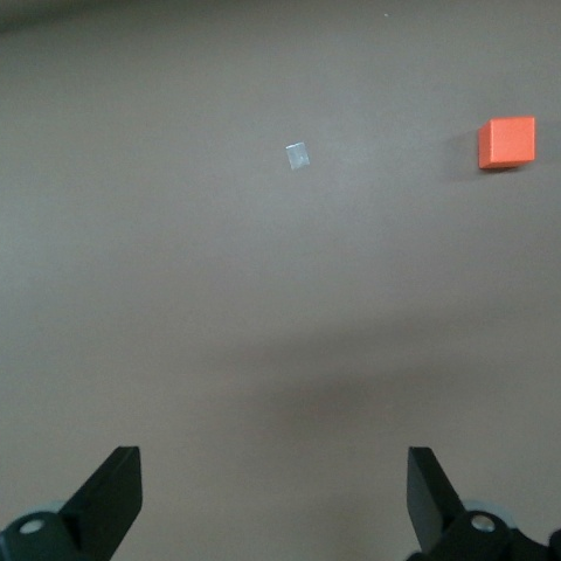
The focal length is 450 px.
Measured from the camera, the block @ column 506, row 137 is 50.0 cm away.
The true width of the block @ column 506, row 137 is 6.1 cm.
